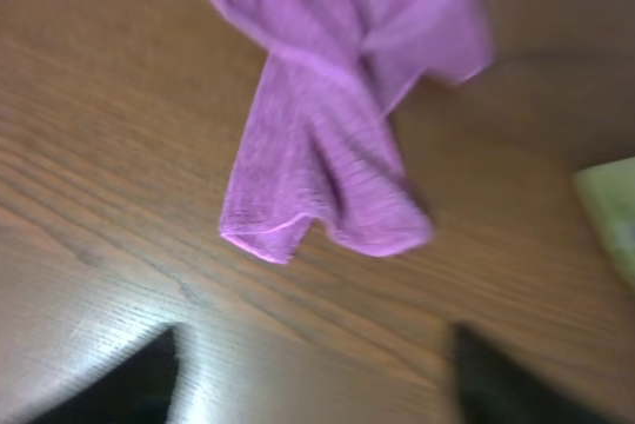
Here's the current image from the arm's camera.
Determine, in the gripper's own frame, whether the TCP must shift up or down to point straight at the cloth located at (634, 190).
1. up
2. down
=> 2
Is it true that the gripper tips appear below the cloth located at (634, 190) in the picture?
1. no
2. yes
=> 2
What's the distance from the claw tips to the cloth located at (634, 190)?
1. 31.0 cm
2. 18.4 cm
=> 1
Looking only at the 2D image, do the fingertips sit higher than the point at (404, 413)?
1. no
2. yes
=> 2
